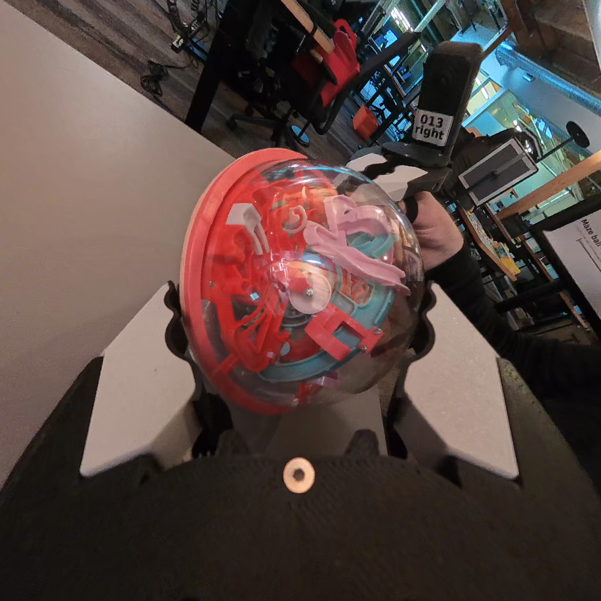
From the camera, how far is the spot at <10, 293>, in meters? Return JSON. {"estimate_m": 0.152}
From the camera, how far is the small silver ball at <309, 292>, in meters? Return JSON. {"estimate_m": 0.115}
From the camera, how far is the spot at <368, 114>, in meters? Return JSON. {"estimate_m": 3.855}
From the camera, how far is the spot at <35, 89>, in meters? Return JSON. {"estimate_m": 0.222}
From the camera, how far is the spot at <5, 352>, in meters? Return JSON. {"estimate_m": 0.140}
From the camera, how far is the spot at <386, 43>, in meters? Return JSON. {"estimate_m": 4.602}
